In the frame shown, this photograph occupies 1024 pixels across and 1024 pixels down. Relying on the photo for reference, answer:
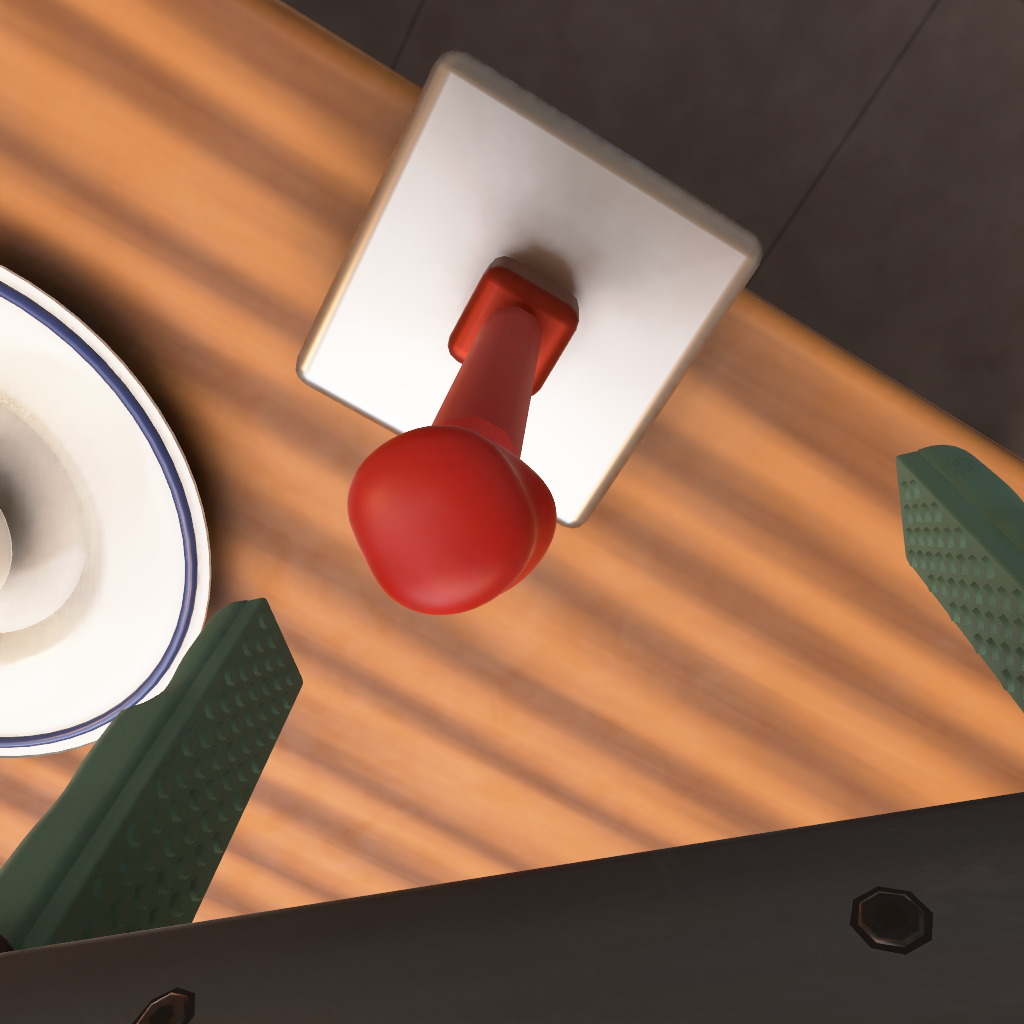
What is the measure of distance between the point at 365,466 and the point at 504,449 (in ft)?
0.079

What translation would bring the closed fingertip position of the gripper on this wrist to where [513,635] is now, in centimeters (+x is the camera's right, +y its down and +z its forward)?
(-1.0, 5.0, 27.4)

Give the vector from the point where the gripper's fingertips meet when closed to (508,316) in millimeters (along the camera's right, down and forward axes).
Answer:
(-12, -70, 105)

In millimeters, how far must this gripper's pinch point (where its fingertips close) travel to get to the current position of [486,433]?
34

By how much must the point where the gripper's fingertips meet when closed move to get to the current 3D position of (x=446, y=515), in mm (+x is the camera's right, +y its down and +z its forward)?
(-21, -11, -24)

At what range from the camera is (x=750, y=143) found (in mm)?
1009

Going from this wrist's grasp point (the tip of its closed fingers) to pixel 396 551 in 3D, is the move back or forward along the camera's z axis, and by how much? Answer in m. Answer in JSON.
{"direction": "back", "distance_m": 0.020}

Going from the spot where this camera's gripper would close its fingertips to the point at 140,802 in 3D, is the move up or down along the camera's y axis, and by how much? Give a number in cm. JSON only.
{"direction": "down", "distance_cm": 2.6}

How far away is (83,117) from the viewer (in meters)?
0.343

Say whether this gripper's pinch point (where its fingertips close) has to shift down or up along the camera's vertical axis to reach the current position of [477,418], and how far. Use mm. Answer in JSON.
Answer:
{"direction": "up", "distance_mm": 30}

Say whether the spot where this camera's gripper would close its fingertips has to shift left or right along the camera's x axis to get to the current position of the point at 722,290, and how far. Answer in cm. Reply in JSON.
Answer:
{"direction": "right", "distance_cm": 6.2}

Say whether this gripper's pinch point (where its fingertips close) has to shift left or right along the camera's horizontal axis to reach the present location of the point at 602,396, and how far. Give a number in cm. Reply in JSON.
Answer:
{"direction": "right", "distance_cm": 2.2}

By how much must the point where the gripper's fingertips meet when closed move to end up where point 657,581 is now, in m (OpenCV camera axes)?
(0.058, 0.021, 0.256)

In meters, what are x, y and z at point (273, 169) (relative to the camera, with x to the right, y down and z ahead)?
(-0.096, -0.138, 0.346)

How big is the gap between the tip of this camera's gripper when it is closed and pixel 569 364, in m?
0.174

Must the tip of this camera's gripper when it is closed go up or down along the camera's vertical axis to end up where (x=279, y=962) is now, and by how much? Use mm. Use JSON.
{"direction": "down", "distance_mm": 22}

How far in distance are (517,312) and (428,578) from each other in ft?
0.495

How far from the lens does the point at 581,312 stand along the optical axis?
305 mm

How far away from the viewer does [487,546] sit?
12.9 cm

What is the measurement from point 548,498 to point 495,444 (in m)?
0.013
